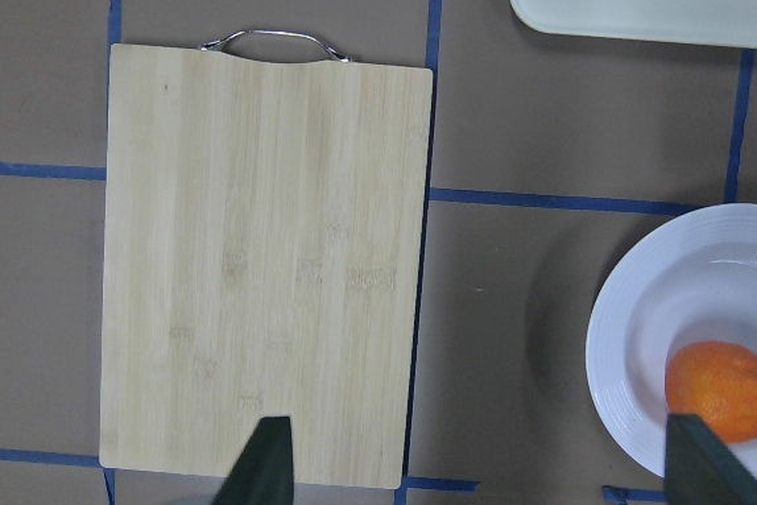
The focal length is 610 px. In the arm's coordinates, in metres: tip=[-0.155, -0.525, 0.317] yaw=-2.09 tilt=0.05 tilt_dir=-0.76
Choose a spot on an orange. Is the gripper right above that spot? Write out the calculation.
Orange: at (719, 381)
Where the gripper would land: (439, 259)
Error right in the picture ≈ 0.194 m
Error up in the picture ≈ -0.083 m
Picture right, in the arm's axes = (cos(yaw), sin(yaw)) = (cos(-2.09), sin(-2.09)) = (-0.496, -0.868)
Picture up, in the arm's axes = (-sin(yaw), cos(yaw)) = (0.868, -0.496)
Move = error right · picture right + error up · picture up = 0.194 · (-0.496, -0.868) + (-0.083) · (0.868, -0.496) = (-0.168, -0.127) m
Goal = tip + move = (-0.155, -0.525) + (-0.168, -0.127) = (-0.323, -0.652) m
Length of the move = √((-0.168)² + (-0.127)²) = 0.211 m
Lined up (within 0.02 m)? 0.211 ≥ 0.02, so no
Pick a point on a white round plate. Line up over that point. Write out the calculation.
White round plate: at (726, 272)
Where the gripper would land: (439, 259)
Error right in the picture ≈ 0.224 m
Error up in the picture ≈ -0.015 m
Picture right, in the arm's axes = (cos(yaw), sin(yaw)) = (cos(-2.09), sin(-2.09)) = (-0.496, -0.868)
Picture up, in the arm's axes = (-sin(yaw), cos(yaw)) = (0.868, -0.496)
Move = error right · picture right + error up · picture up = 0.224 · (-0.496, -0.868) + (-0.015) · (0.868, -0.496) = (-0.124, -0.187) m
Goal = tip + move = (-0.155, -0.525) + (-0.124, -0.187) = (-0.279, -0.712) m
Length of the move = √((-0.124)² + (-0.187)²) = 0.224 m
Lined up before moving (within 0.02 m)? 0.224 ≥ 0.02, so no
